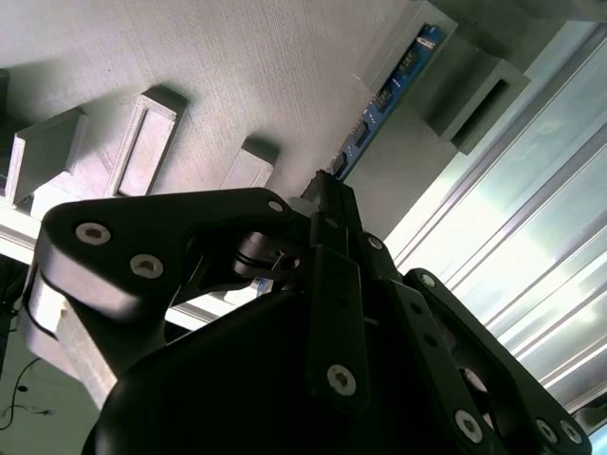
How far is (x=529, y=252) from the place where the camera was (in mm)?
213

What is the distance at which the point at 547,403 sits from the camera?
9.1 centimetres

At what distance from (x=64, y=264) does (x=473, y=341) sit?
10.2cm

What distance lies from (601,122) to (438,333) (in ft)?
0.510

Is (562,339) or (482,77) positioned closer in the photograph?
(482,77)

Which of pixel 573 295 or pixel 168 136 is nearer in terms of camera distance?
pixel 168 136

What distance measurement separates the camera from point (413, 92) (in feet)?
0.537

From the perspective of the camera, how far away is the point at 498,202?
19.7 cm

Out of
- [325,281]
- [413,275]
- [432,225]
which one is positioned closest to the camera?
[325,281]

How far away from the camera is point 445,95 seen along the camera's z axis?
0.162m

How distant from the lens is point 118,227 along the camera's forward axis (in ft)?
0.262

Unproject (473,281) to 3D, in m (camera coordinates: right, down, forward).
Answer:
(0.103, 0.034, 0.225)

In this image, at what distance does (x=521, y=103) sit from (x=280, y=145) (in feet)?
0.370

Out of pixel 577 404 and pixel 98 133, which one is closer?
pixel 98 133

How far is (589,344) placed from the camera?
0.250 meters

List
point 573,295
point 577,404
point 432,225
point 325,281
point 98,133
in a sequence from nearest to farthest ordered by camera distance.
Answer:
point 325,281 → point 98,133 → point 432,225 → point 573,295 → point 577,404

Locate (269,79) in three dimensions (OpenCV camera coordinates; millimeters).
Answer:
(-14, -63, 162)

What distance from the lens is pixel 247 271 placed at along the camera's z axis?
0.111m

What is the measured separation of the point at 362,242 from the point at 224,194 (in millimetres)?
49

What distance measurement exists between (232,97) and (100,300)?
120 mm

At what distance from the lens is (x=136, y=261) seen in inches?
2.93

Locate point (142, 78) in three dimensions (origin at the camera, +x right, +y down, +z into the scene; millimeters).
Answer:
(-70, -64, 163)

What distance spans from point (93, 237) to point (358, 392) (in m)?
0.059
